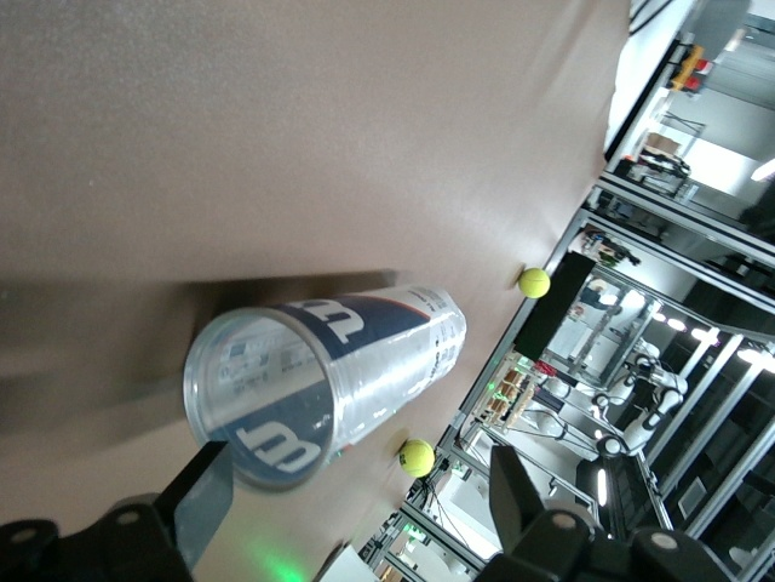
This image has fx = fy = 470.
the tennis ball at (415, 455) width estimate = 6.5 cm
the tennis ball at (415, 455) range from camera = 88.0 cm
